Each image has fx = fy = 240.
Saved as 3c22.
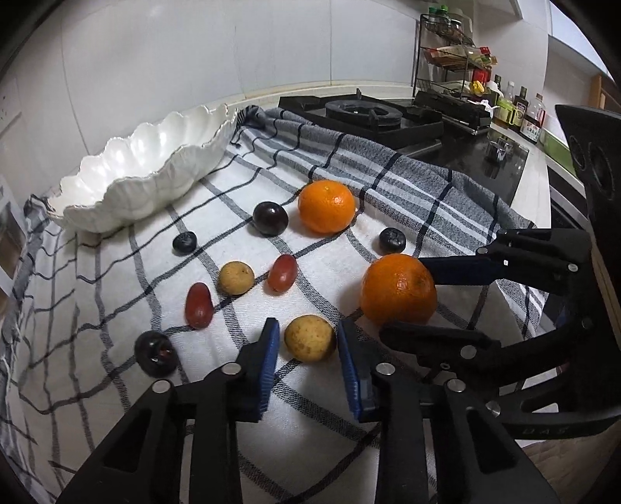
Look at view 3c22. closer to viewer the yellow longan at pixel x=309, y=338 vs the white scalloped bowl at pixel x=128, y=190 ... the yellow longan
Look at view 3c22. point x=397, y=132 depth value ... 0.23 m
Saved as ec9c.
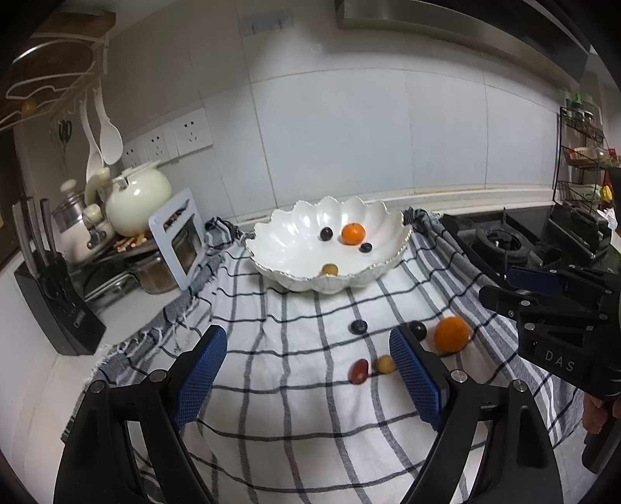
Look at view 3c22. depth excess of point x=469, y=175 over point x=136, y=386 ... 0.16 m
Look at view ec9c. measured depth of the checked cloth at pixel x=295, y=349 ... 0.29 m
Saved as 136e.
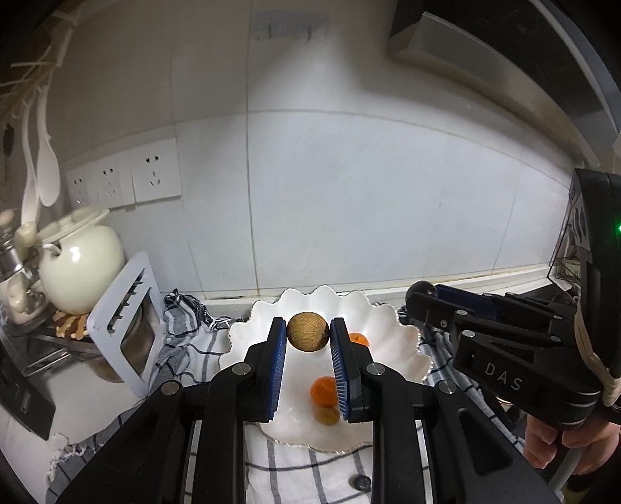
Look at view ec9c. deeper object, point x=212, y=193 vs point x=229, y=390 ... point x=212, y=193
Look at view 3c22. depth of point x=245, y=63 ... 0.35 m
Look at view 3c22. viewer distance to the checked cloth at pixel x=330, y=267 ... 0.17 m
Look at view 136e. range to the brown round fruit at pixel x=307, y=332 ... 0.12 m
